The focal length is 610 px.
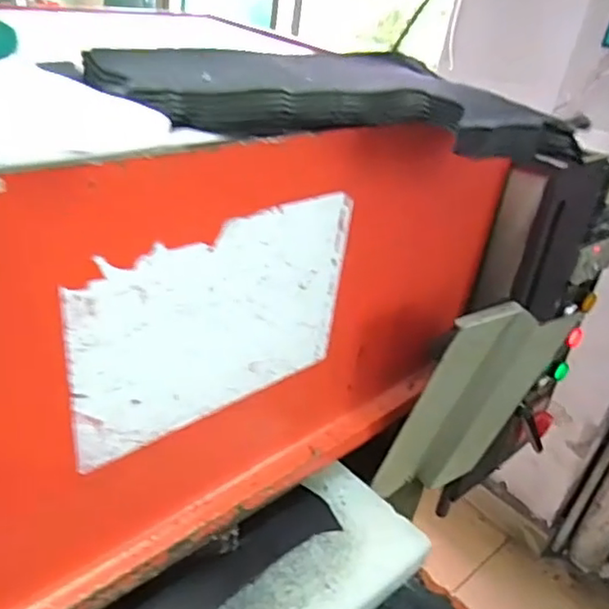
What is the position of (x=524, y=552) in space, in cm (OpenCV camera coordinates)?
(68.7, 77.4, 191.9)

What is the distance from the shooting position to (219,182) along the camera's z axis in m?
0.40

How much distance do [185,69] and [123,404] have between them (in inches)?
9.96

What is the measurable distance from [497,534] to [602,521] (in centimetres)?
32.1

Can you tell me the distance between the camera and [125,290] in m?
0.39

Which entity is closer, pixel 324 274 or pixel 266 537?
pixel 324 274

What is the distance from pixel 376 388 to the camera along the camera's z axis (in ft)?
2.28

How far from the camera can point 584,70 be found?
1.36 m

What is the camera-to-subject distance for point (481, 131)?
1.438ft

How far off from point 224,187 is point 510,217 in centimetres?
49.7

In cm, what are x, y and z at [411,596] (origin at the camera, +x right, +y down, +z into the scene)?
(10.5, 28.7, 60.3)

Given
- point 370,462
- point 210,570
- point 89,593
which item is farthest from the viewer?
point 370,462

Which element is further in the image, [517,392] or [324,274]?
[517,392]

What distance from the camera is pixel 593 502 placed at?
5.880 feet

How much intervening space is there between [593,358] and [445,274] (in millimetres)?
1173

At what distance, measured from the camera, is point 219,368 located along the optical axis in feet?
1.59

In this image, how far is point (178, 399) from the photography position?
1.538ft

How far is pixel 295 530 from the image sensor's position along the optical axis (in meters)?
0.61

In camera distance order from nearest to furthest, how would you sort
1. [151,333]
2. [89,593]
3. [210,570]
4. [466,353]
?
[151,333] → [89,593] → [210,570] → [466,353]

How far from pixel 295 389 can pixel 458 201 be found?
0.814ft

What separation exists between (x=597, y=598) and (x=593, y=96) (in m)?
1.41

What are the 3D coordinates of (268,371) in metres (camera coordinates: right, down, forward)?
(-0.031, 0.058, 0.530)

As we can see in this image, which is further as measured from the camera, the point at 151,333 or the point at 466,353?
the point at 466,353
